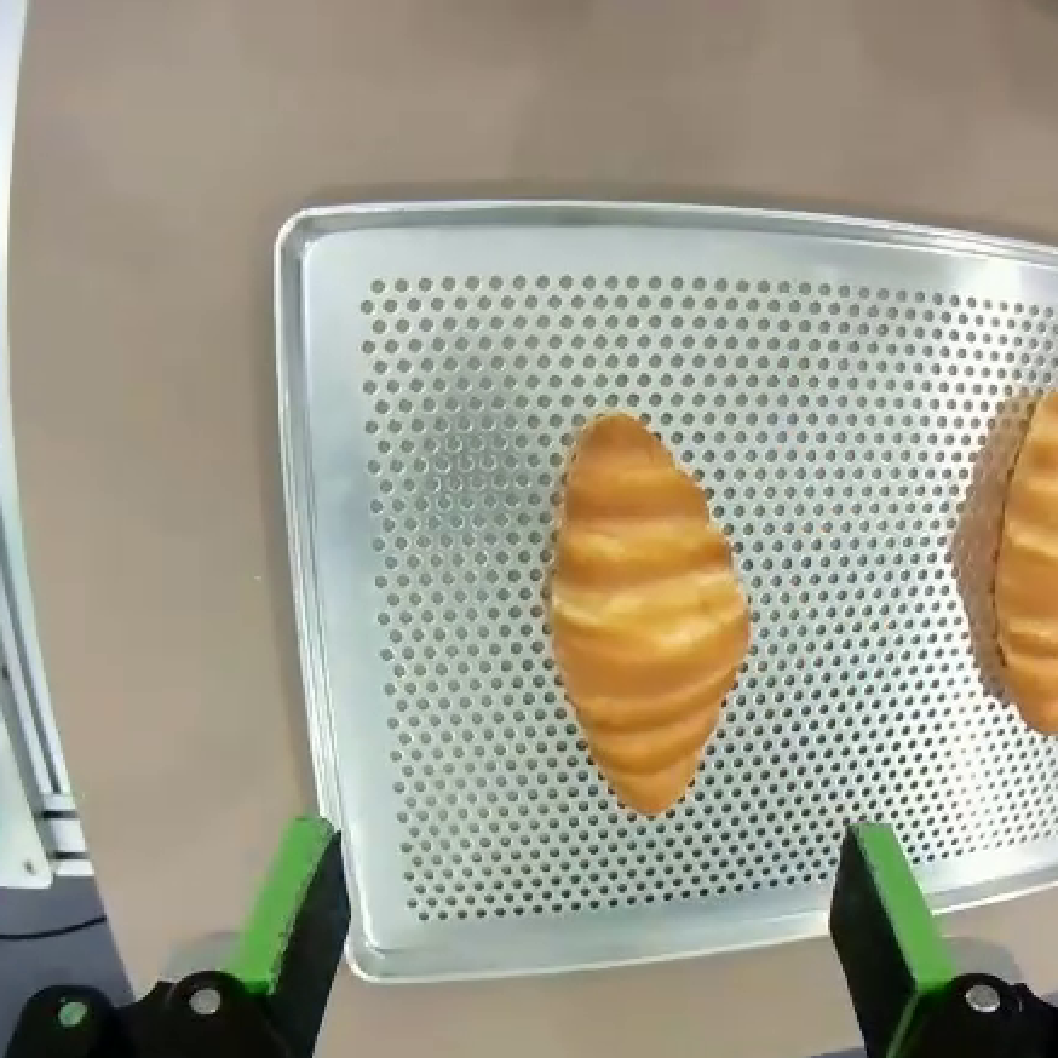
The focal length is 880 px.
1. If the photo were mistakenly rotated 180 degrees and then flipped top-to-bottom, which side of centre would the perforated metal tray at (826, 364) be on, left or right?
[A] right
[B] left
[B]
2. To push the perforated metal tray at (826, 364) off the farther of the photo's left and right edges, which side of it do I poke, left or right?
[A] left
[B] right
[B]
